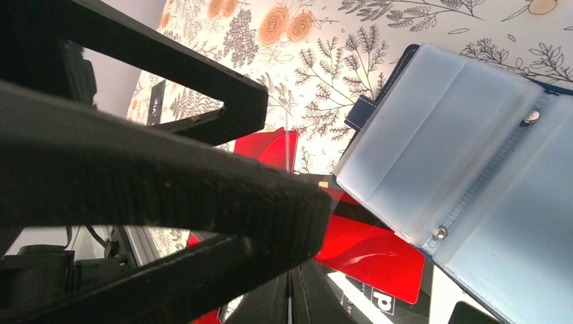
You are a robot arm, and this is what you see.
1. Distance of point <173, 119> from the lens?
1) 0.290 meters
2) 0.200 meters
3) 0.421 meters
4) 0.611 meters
3)
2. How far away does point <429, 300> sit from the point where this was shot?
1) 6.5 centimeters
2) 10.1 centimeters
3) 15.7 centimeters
3)
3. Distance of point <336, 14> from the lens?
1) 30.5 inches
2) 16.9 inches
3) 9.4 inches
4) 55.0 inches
3)
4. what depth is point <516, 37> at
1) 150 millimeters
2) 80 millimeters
1)
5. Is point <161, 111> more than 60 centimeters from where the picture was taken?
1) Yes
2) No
2)
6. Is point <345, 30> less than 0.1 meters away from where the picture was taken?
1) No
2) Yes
1)
